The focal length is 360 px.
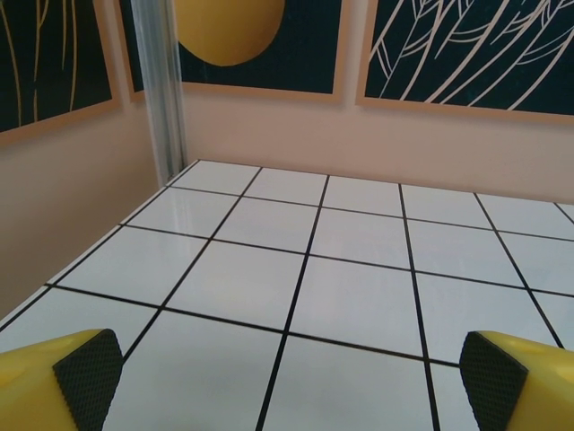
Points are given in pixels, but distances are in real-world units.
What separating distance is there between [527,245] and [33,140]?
498mm

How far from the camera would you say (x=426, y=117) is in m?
0.45

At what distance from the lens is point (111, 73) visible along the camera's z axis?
409 mm

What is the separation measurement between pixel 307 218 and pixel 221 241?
0.10 meters

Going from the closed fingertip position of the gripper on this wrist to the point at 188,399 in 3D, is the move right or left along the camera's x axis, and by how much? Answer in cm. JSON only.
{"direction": "left", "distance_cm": 6.0}

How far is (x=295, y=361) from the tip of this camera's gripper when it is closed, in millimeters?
159

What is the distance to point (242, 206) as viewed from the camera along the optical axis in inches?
16.64

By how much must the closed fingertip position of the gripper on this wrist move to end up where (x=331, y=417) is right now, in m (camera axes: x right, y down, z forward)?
(0.026, 0.083, 0.113)

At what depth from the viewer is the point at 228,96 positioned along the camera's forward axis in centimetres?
49.7

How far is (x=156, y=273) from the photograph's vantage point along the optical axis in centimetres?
31.3

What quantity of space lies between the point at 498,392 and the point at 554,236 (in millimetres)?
396

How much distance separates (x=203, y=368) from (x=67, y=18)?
35.0 cm

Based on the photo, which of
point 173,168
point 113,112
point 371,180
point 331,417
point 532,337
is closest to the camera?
point 331,417

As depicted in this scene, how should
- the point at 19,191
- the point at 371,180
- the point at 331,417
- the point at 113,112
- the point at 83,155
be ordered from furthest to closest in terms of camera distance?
the point at 371,180, the point at 113,112, the point at 83,155, the point at 19,191, the point at 331,417

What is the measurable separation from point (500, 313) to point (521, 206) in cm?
22.5

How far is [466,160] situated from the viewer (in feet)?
1.53

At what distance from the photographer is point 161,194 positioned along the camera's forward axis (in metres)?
0.44

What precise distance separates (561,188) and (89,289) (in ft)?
1.82

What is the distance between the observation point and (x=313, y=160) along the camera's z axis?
514 mm

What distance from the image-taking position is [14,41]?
29.6cm

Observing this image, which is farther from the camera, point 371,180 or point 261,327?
point 371,180

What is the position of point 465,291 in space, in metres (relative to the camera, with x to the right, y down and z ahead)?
(0.156, 0.064, 0.304)

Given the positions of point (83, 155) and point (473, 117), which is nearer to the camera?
point (83, 155)

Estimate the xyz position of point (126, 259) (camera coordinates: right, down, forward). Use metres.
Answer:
(-0.148, 0.039, 0.330)

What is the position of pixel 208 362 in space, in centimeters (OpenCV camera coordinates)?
(-5.1, 9.7, 23.6)

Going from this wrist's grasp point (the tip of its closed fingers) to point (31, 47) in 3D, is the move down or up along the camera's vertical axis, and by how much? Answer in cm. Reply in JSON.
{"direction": "up", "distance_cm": 18.5}
